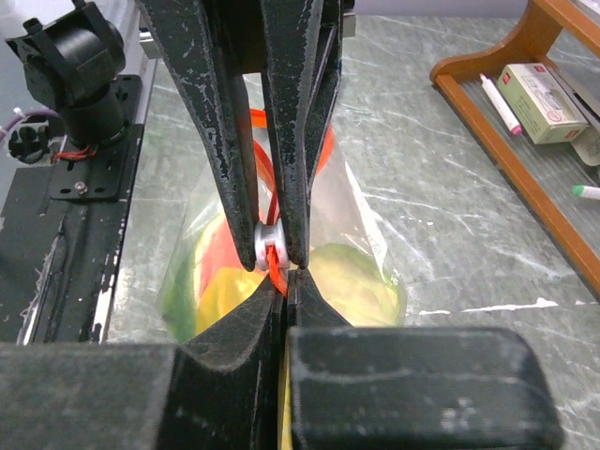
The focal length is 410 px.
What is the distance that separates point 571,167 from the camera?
48.9 cm

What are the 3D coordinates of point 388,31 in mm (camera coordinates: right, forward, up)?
(140, 635, 305)

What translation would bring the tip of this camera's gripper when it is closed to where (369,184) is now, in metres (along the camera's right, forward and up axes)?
(0.084, 0.319, 0.065)

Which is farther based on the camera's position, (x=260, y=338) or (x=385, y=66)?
(x=385, y=66)

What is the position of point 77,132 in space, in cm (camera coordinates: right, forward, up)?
(-24.1, 44.0, 10.0)

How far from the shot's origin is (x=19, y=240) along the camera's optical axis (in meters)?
0.40

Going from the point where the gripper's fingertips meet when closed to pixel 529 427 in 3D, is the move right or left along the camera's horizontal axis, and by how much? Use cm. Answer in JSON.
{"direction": "right", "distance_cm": 2.0}

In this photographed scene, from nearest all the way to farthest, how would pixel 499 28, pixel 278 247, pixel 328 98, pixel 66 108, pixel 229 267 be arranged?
1. pixel 278 247
2. pixel 328 98
3. pixel 229 267
4. pixel 66 108
5. pixel 499 28

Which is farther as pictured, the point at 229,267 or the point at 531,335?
the point at 531,335

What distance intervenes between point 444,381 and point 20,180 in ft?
1.71

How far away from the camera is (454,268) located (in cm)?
41.5

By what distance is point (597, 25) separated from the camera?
0.38 meters

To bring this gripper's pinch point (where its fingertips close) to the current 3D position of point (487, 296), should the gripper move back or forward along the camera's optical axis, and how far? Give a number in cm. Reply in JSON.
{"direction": "forward", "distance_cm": 25.1}

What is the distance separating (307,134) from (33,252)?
37.0 centimetres

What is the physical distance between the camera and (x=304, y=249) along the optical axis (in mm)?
123

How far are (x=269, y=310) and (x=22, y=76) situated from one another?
0.60 metres

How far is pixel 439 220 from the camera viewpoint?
1.464 feet

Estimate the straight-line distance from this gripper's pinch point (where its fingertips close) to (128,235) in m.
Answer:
0.32

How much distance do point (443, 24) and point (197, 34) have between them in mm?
674

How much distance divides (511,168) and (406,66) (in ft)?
0.74

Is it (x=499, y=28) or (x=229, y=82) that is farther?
(x=499, y=28)

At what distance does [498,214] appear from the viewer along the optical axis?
45.5 cm

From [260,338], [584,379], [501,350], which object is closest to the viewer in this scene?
[501,350]

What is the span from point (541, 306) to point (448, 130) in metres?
0.24

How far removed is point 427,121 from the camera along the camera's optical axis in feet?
1.74

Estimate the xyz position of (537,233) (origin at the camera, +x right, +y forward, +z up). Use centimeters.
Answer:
(26.3, 44.3, -1.0)

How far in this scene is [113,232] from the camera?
417 mm
